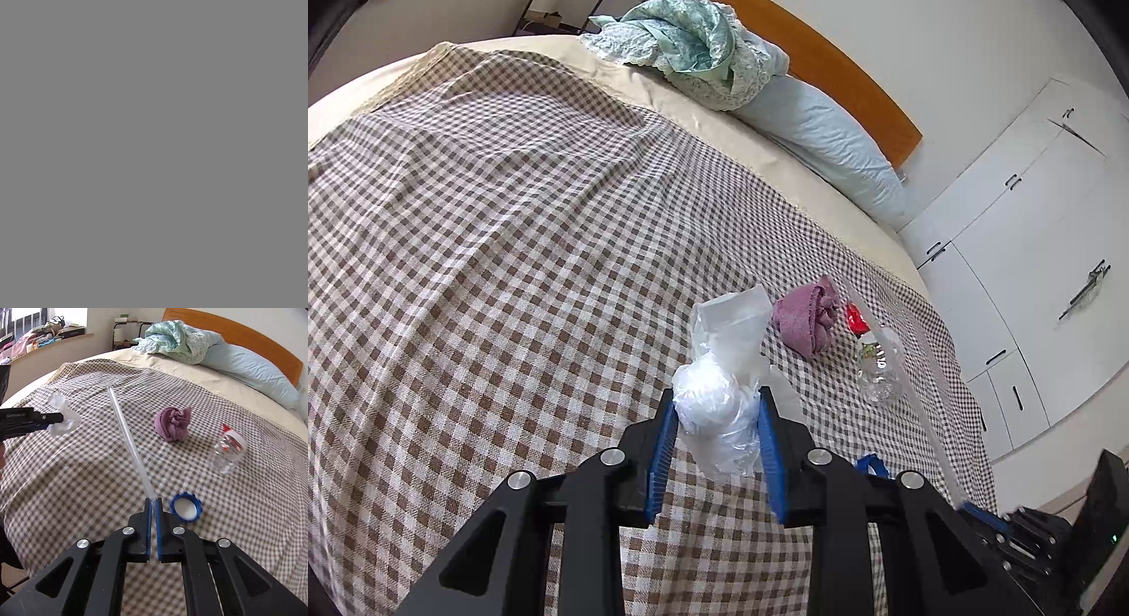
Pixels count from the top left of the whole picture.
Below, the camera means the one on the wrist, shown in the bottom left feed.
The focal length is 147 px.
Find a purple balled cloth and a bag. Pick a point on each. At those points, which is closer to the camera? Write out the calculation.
Purple balled cloth: pixel (173, 424), depth ≈ 29.5 cm
Bag: pixel (70, 422), depth ≈ 19.3 cm
Comparison: 19.3 < 29.5
Closer to the camera: bag
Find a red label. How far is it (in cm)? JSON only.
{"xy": [229, 448], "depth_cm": 25.2}
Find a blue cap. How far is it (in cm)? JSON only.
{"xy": [186, 507], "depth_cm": 22.6}
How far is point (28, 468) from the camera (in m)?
0.203
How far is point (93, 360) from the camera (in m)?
0.537
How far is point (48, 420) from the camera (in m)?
0.162
